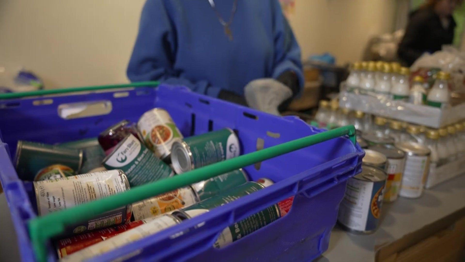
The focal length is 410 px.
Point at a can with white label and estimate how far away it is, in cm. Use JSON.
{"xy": [124, 238], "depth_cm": 35.0}
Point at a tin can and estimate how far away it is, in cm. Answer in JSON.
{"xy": [239, 225], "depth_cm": 36.6}
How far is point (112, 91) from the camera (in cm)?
68.5
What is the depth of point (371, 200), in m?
0.478
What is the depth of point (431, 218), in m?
0.546
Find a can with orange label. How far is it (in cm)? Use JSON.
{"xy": [164, 203], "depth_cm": 46.8}
